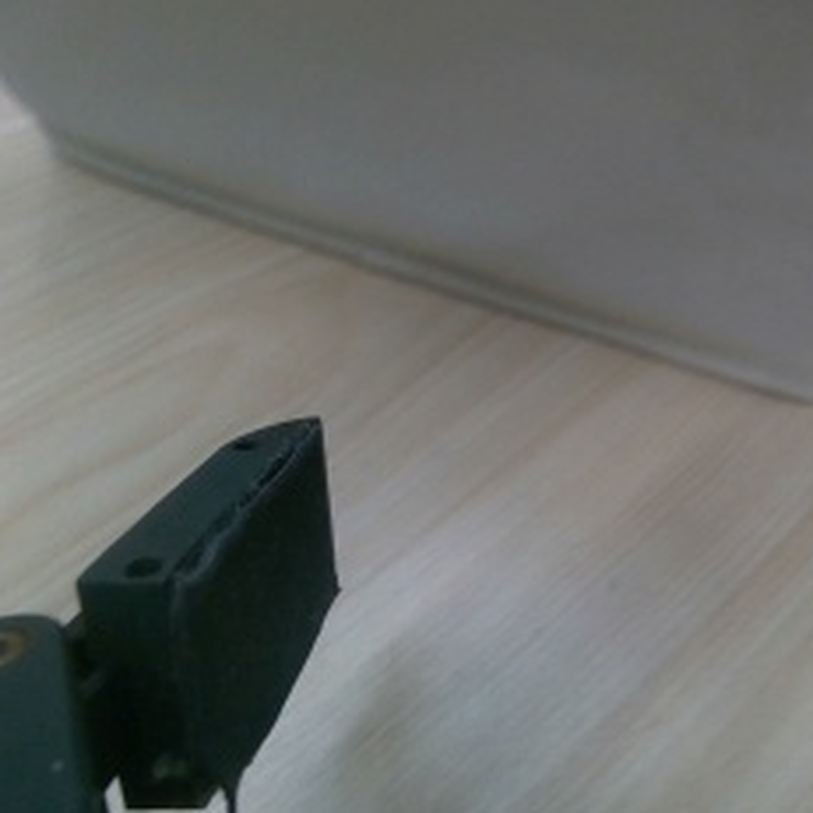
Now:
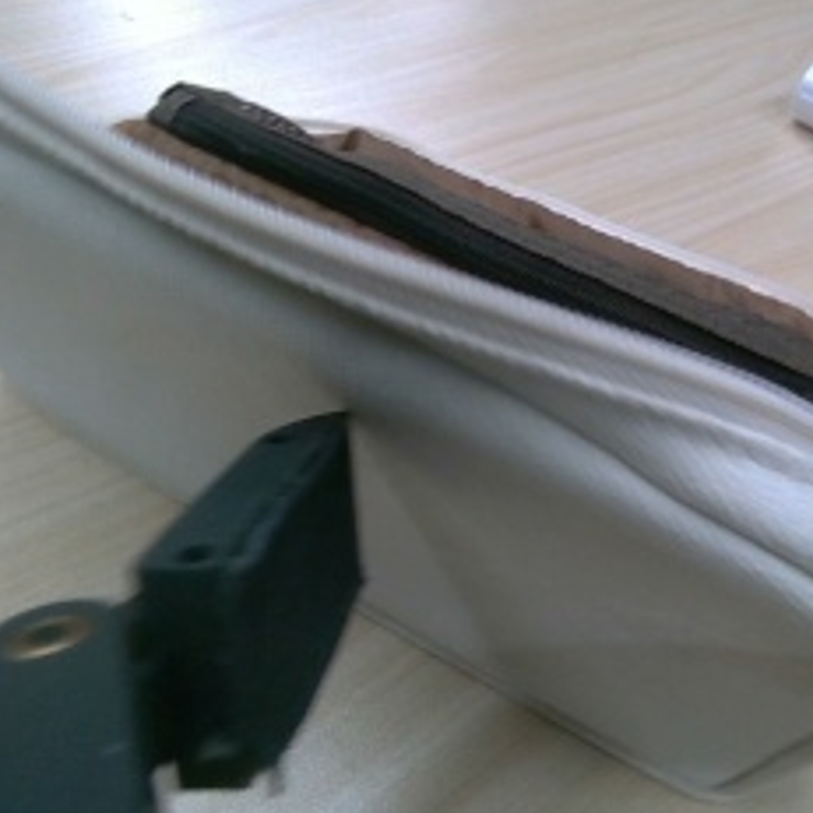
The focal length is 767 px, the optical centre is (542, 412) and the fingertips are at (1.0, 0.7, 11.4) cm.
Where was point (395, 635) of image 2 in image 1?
[479, 304]
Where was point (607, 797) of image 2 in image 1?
[702, 410]
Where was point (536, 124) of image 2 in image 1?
out of view
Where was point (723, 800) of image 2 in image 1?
out of view
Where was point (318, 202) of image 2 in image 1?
out of view
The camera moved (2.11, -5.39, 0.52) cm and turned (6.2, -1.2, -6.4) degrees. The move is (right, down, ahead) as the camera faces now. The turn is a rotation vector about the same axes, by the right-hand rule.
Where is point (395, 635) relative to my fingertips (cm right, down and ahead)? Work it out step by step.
In image 1: (479, 304)
Lens distortion: small
Corrected for the turn = (479, 304) rotated by (-6.2, 1.2, 6.4) degrees = (503, 382)
Disparity in y = 382 - 635 = -253 px
Pixels from centre = 382 - 412 = -30 px
Depth = (focal length * move down - pixels from centre * move ahead) / disparity = (767 * (-5.39) - (-30) * 0.52) / (-253) = (-4134.13 - (-15.6)) / (-253) = -4118.53 / (-253) = 16.3 cm
Right of the camera = (x - centre x) * depth / focal length = (395 - 542) * 16.3 / 767 = -3.1 cm
Down from the camera = (y - centre y) * depth / focal length = (635 - 412) * 16.3 / 767 = 4.7 cm
From the fingertips = (right, down, depth) - fingertips = (-3.1, 4.7, 16.3) - (1.0, 0.7, 11.4) = (-4.1, 4.0, 4.9) cm
Would the fingertips close on that exact spot? no
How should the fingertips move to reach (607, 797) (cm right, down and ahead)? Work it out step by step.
In image 1: (702, 410)
Lens distortion: small
Corrected for the turn = (702, 410) rotated by (-6.2, 1.2, 6.4) degrees = (715, 512)
Disparity in y = 512 - 797 = -285 px
Pixels from centre = 512 - 412 = 100 px
Depth = (focal length * move down - pixels from centre * move ahead) / disparity = (767 * (-5.39) - 100 * 0.52) / (-285) = (-4134.13 - 52) / (-285) = -4186.13 / (-285) = 14.7 cm
Right of the camera = (x - centre x) * depth / focal length = (607 - 542) * 14.7 / 767 = 1.2 cm
Down from the camera = (y - centre y) * depth / focal length = (797 - 412) * 14.7 / 767 = 7.4 cm
From the fingertips = (right, down, depth) - fingertips = (1.2, 7.4, 14.7) - (1.0, 0.7, 11.4) = (0.2, 6.7, 3.3) cm
Would the fingertips close on that exact spot? no
